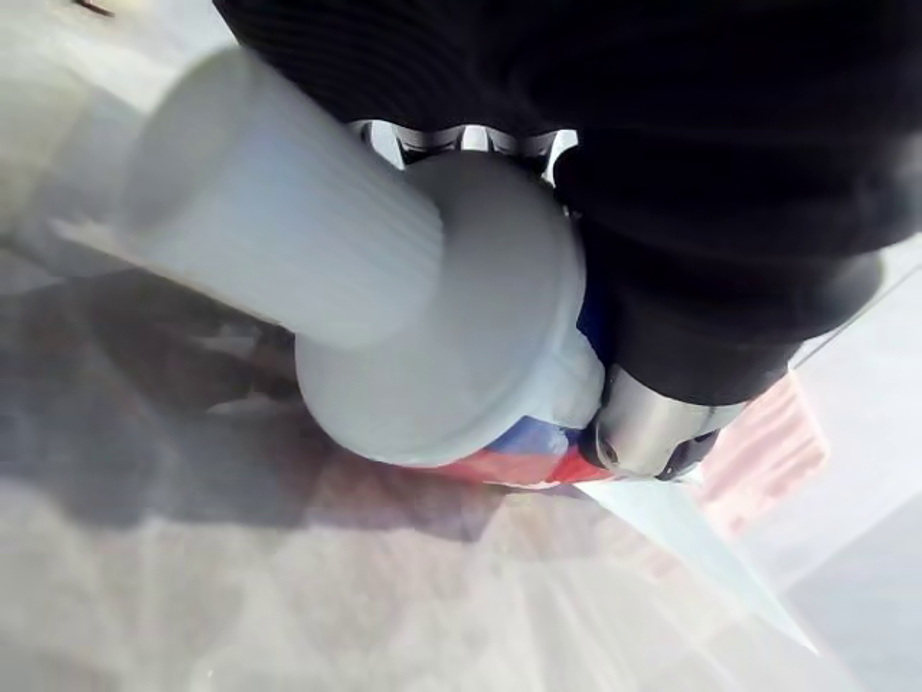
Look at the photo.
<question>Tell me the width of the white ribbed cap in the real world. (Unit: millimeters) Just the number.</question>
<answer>17</answer>
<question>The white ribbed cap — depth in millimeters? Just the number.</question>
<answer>30</answer>
